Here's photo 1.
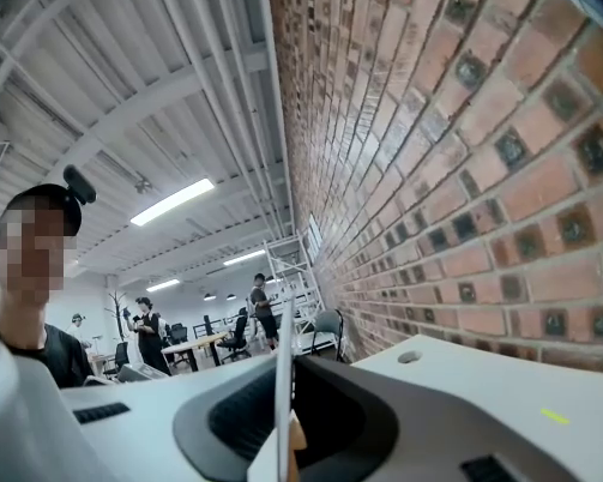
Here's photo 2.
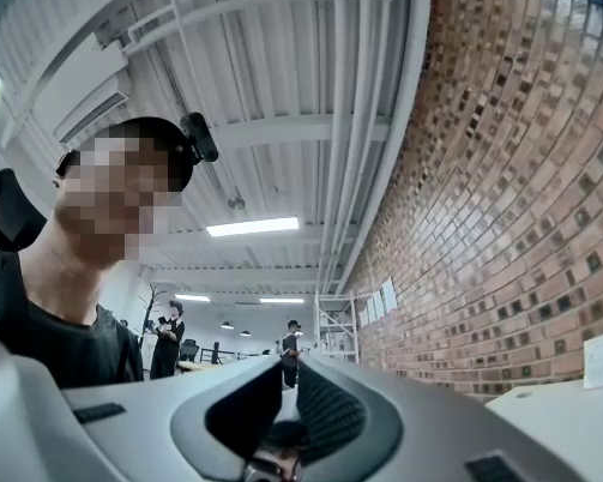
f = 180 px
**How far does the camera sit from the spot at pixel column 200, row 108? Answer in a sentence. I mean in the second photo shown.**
The spot at pixel column 200, row 108 sits about 144cm away.

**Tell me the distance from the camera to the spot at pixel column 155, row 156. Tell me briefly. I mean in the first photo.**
167cm or so.

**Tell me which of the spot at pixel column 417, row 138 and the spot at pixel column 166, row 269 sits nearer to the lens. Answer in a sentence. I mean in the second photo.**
That would be the spot at pixel column 417, row 138.

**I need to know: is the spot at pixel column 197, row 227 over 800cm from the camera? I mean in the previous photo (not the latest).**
No.

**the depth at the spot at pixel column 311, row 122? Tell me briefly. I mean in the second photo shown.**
155cm, roughly.

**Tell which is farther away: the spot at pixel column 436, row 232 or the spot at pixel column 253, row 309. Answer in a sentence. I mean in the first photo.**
The spot at pixel column 253, row 309 lies farther out.

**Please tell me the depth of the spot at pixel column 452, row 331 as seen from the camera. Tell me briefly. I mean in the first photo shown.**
Maybe 33cm.

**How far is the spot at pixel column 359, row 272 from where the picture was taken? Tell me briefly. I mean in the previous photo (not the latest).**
Depth: 88cm.

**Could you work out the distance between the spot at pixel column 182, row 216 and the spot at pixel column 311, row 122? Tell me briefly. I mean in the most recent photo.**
Close to 240cm.

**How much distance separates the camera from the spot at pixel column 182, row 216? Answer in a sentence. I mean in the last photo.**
The camera is 265cm from the spot at pixel column 182, row 216.

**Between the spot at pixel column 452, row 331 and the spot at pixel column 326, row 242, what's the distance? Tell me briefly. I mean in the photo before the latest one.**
Straight line: 107cm.

